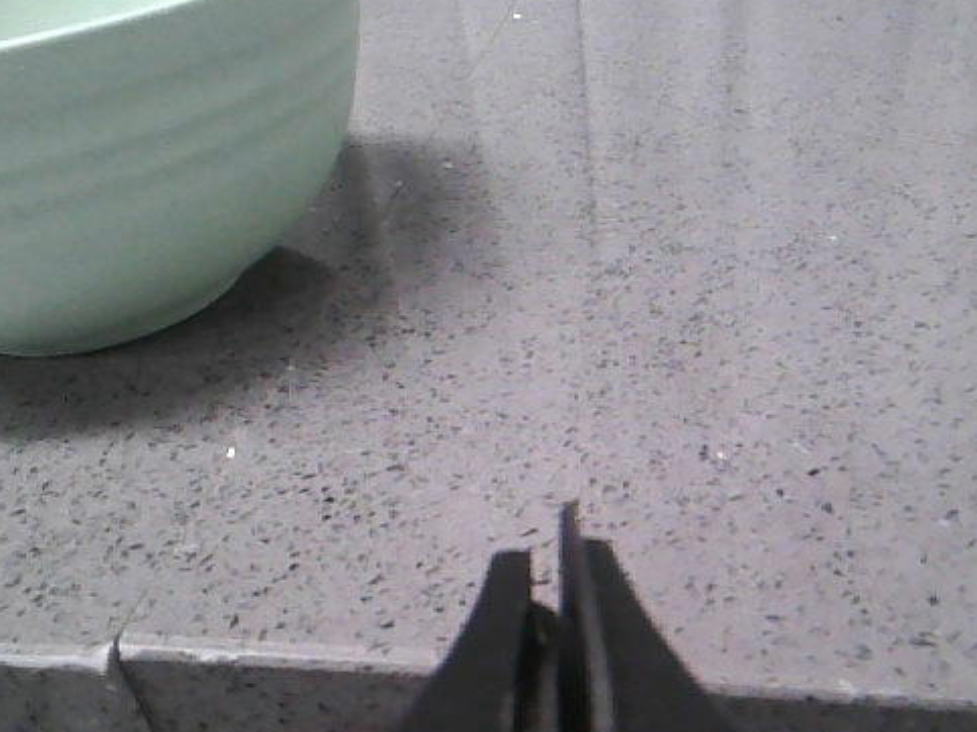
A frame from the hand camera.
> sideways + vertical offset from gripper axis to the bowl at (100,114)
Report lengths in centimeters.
Move 9.3 cm to the left and 4.4 cm up.
